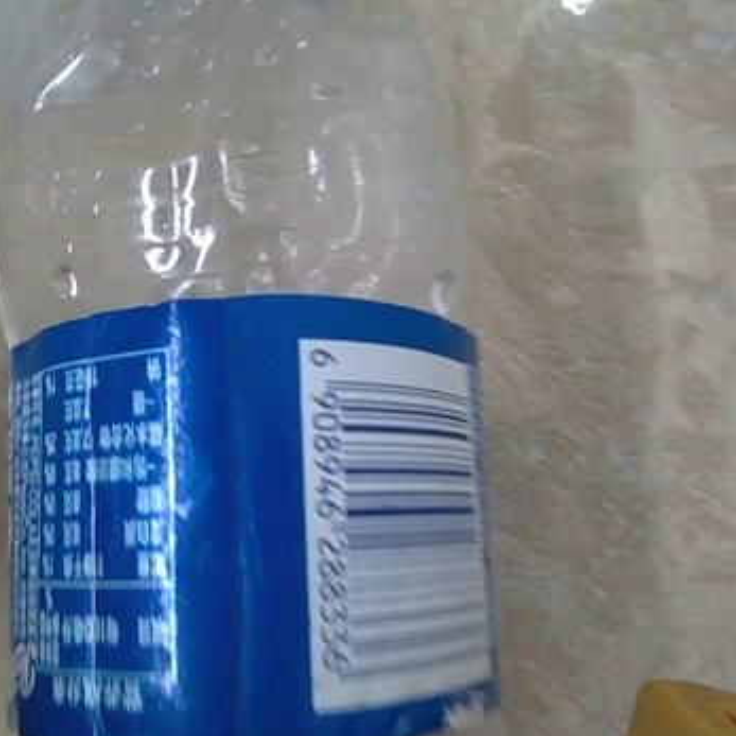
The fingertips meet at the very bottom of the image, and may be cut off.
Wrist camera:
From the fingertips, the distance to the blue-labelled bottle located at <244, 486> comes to 1.4 in.
